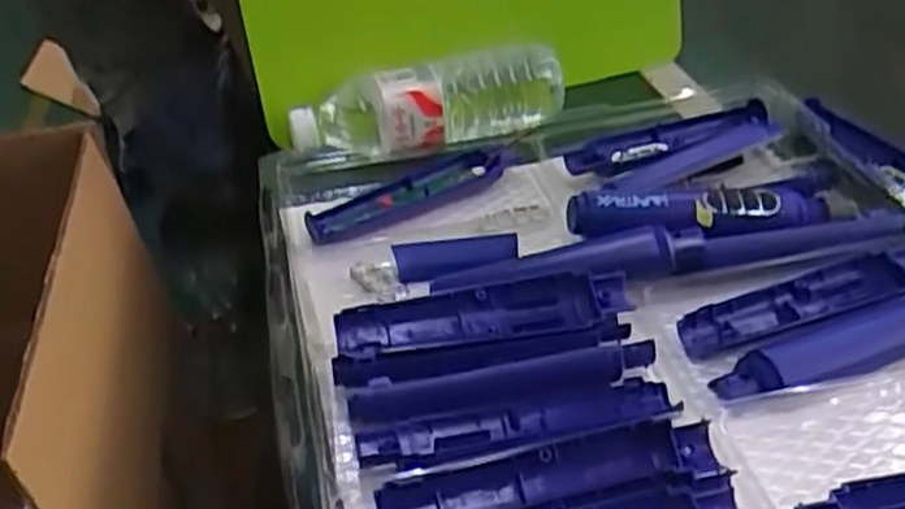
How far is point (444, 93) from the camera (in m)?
0.713
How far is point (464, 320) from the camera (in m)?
0.515
